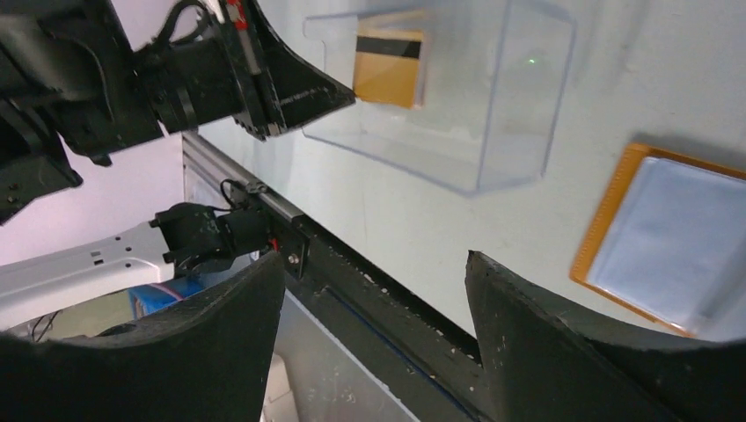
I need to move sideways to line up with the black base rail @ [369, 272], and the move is 7 mm left.
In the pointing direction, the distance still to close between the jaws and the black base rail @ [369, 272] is 139 mm.
